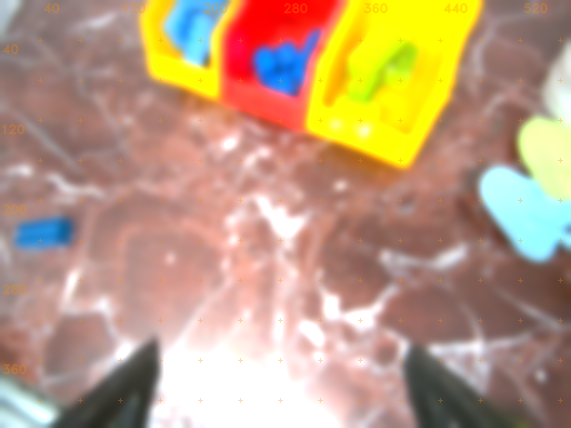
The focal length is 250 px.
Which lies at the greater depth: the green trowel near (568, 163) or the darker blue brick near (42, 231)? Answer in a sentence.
From the camera's viewpoint, the farther of the green trowel near (568, 163) and the darker blue brick near (42, 231) is the darker blue brick.
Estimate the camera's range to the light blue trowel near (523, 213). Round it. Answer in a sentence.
Seen from the camera, the light blue trowel near (523, 213) lies at a depth of 26 cm.
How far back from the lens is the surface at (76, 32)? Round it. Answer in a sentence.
The surface at (76, 32) sits 44 cm from the camera.
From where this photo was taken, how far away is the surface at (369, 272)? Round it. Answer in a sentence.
Looking through the camera, the surface at (369, 272) is about 27 cm away.
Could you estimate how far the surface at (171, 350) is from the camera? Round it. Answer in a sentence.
The distance between the lens and the surface at (171, 350) is 28 cm.
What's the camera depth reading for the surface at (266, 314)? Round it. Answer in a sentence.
Seen from the camera, the surface at (266, 314) lies at a depth of 27 cm.
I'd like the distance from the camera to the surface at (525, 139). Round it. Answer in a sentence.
The camera sees the surface at (525, 139) at a depth of 27 cm.
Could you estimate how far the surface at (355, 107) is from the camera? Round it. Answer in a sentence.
The distance from the camera to the surface at (355, 107) is 28 cm.
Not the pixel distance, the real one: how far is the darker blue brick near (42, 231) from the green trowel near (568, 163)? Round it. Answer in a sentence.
The straight-line distance between the darker blue brick near (42, 231) and the green trowel near (568, 163) is 62 cm.
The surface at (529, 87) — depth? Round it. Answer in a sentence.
The distance from the camera to the surface at (529, 87) is 30 cm.
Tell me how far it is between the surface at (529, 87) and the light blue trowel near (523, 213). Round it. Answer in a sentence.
Measured in 3D, the distance from the surface at (529, 87) to the light blue trowel near (523, 213) is 15 cm.
